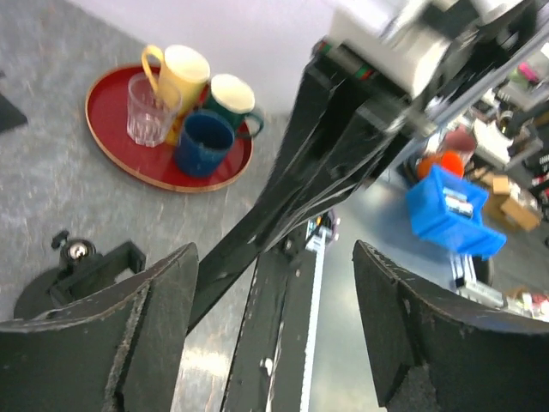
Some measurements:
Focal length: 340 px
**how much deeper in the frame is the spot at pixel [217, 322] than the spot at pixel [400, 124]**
about 12.7 in

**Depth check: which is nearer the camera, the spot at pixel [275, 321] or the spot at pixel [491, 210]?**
the spot at pixel [275, 321]

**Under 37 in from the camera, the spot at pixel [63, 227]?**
yes

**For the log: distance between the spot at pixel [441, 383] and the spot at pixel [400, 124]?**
about 5.1 in

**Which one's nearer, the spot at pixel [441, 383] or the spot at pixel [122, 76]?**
the spot at pixel [441, 383]

